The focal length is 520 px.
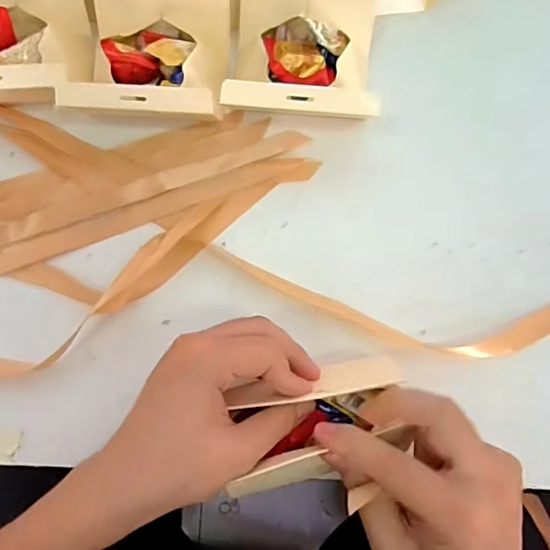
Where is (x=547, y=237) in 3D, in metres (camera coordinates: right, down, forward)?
(0.232, -0.032, 0.458)

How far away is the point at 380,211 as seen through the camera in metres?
0.458

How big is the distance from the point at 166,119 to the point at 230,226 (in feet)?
0.424

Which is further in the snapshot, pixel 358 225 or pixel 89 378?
pixel 358 225

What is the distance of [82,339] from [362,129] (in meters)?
0.301

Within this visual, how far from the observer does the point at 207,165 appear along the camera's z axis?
0.462m

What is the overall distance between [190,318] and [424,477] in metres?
0.212

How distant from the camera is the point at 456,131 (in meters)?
0.485

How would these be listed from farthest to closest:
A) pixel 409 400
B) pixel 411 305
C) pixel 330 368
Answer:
pixel 411 305
pixel 330 368
pixel 409 400

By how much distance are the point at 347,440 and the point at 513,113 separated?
358 millimetres

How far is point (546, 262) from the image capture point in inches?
17.79

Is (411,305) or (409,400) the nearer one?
(409,400)

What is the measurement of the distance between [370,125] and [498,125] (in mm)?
123

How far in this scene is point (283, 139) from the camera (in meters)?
0.471

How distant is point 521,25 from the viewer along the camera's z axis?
0.524 meters

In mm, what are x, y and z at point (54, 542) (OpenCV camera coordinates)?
(-131, 158, 308)

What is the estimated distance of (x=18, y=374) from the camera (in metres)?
0.393

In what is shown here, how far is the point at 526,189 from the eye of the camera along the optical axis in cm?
47.1

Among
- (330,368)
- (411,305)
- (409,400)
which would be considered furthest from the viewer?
(411,305)

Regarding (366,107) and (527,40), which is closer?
(366,107)

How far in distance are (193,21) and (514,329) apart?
0.384 meters

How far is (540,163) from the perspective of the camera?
1.575 ft

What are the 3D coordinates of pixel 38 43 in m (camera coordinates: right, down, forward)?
(-0.207, -0.203, 0.439)
